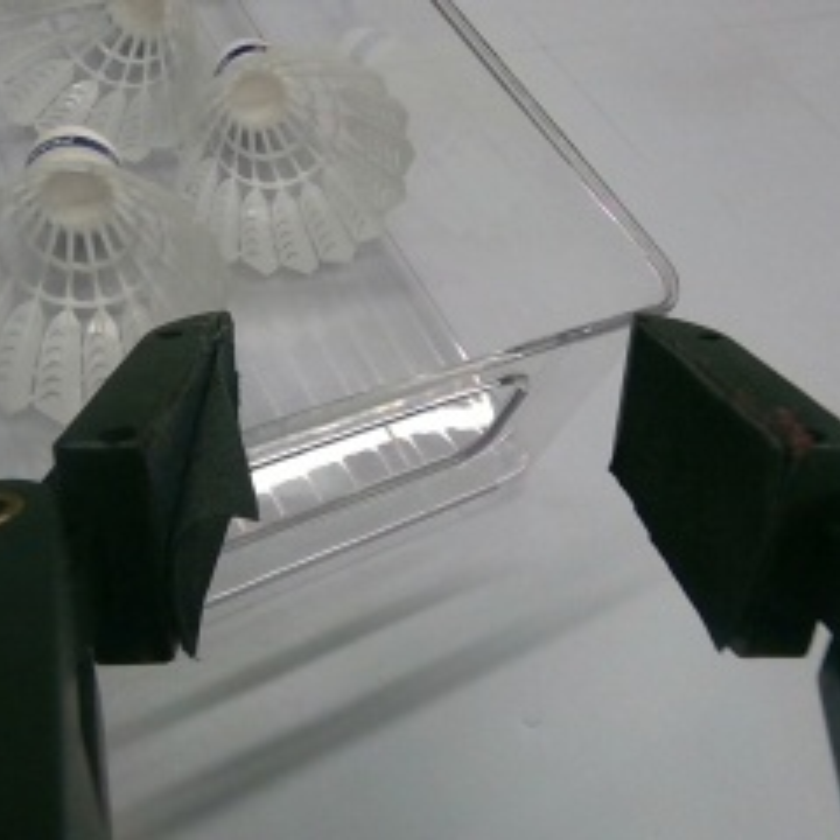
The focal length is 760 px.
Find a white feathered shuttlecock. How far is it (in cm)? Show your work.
Position in the image: (295, 152)
Edge pixels: (187, 149), (403, 172)
Size in the image = √((403 − 187)² + (172 − 149)²) = 217 px
Real size ≈ 6.2 cm
Distance = focal length × real size ÷ size in the image = 760 × 6.2 ÷ 217 = 21.7 cm
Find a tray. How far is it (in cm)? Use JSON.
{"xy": [421, 355], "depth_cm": 22.4}
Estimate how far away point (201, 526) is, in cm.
9.2
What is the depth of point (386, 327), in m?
0.23
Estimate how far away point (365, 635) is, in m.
0.18
